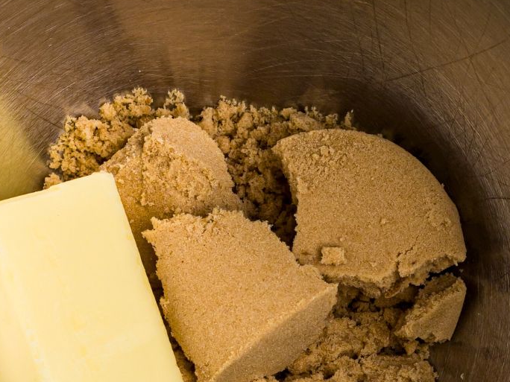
The real width of the brown sugar chunk at pixel column 235, row 297 is roughly 4.1 centimetres.
In the real scene, the packed brown sugar mound at pixel column 285, row 285 and the brown sugar chunk at pixel column 235, row 297 are separated by 1.4 centimetres, point to point.
The distance from the camera to the brown sugar chunk at pixel column 235, row 297 is 34.6 centimetres.
